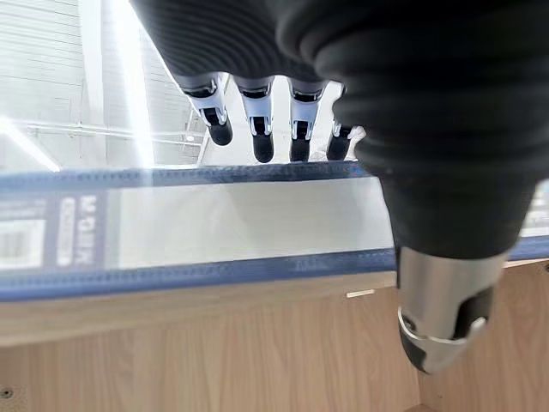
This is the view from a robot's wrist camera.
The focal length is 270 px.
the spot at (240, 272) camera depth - 0.08m
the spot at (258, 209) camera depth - 0.09m
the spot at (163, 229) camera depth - 0.08m
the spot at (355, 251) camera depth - 0.10m
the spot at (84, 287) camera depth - 0.08m
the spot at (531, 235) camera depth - 0.12m
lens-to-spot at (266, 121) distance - 0.16m
